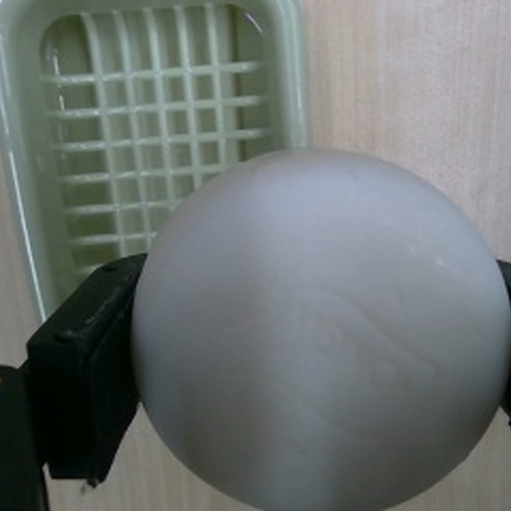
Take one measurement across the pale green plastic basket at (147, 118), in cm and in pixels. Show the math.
Real size ≈ 8.3 cm
Edges: (10, 159), (306, 112)
Size in the image = √((306 - 10)² + (159 - 112)²) = 300 px
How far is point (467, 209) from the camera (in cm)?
16.6
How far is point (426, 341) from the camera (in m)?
0.069
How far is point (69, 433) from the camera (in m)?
0.069
